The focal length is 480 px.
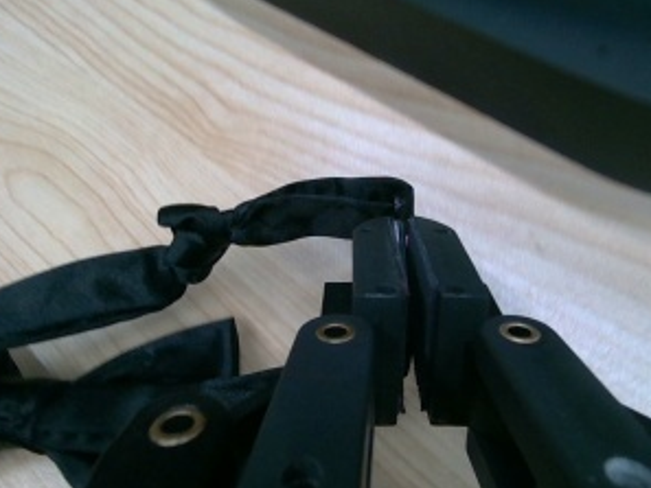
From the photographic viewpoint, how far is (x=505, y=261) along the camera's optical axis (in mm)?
122

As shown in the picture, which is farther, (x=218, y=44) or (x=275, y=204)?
(x=218, y=44)

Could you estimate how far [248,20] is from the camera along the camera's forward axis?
0.184 m

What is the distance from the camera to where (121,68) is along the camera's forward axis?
0.183m

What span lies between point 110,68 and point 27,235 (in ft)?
0.233

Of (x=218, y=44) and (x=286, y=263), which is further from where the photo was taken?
(x=218, y=44)

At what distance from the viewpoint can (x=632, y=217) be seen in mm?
121

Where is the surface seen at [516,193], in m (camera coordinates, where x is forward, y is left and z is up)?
(0.131, -0.054, 0.014)

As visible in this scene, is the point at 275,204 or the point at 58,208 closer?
the point at 275,204

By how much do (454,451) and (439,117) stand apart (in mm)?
97

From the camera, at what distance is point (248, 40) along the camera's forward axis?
7.05 inches

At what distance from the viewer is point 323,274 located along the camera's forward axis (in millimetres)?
122

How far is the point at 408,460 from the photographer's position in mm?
106

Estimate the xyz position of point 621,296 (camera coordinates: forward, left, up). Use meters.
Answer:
(0.113, -0.074, -0.013)

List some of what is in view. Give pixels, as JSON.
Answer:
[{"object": "thin black strap", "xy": [270, 217]}, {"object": "bow tie", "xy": [29, 307]}]

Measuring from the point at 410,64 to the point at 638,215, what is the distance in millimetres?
81

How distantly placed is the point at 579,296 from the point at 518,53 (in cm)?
6.3

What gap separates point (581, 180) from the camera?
0.129m
